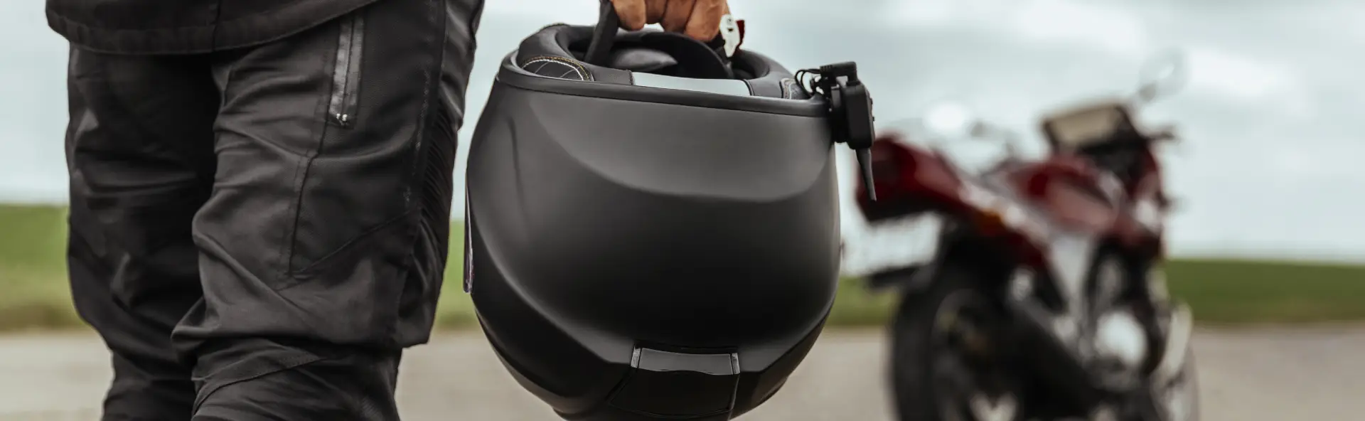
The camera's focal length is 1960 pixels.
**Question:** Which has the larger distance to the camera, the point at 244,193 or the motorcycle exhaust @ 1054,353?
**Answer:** motorcycle exhaust @ 1054,353

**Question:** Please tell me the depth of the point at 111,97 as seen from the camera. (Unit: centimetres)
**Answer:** 289.0

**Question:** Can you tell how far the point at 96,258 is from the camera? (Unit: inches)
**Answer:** 119.9

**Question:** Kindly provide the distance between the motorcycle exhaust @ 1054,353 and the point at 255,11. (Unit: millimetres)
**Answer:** 2819

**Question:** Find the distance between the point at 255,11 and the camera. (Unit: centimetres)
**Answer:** 270.0

